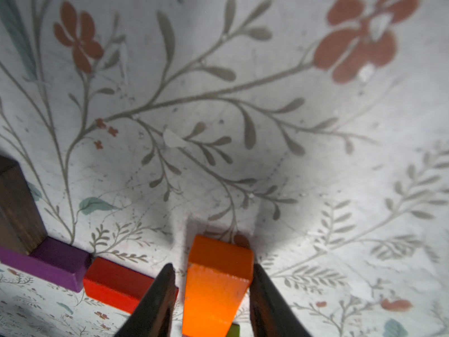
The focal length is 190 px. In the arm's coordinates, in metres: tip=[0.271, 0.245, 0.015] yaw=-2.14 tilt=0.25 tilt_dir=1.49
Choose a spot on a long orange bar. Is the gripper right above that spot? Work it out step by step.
Long orange bar: pixel (220, 262)
Where the gripper would land: (216, 272)
Error right in the picture: about 0.002 m
Error up in the picture: about 0.015 m
Picture right, in the arm's axes = (cos(yaw), sin(yaw)) = (cos(-2.14), sin(-2.14)) = (-0.539, -0.842)
Picture up, in the arm's axes = (-sin(yaw), cos(yaw)) = (0.842, -0.539)
Move = error right * picture right + error up * picture up = 0.002 * (-0.539, -0.842) + 0.015 * (0.842, -0.539) = (0.012, -0.010) m
Target = tip + move = (0.271, 0.245) + (0.012, -0.010) = (0.283, 0.235) m
Length of the move = sqrt(0.012^2 + (-0.010)^2) = 0.016 m
Lined up (within 0.02 m)? 0.016 < 0.02, so yes
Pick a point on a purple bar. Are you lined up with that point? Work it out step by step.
Purple bar: pixel (59, 263)
Where the gripper would land: (216, 272)
Error right in the picture: about -0.101 m
Error up in the picture: about -0.020 m (measured parallel to the ground, though from here the point appears above the landing spot)
Picture right, in the arm's axes = (cos(yaw), sin(yaw)) = (cos(-2.14), sin(-2.14)) = (-0.539, -0.842)
Picture up, in the arm's axes = (-sin(yaw), cos(yaw)) = (0.842, -0.539)
Move = error right * picture right + error up * picture up = -0.101 * (-0.539, -0.842) + (-0.020) * (0.842, -0.539) = (0.038, 0.096) m
Target = tip + move = (0.271, 0.245) + (0.038, 0.096) = (0.309, 0.341) m
Length of the move = sqrt(0.038^2 + 0.096^2) = 0.103 m
Lined up (within 0.02 m)? 0.103 >= 0.02, so no
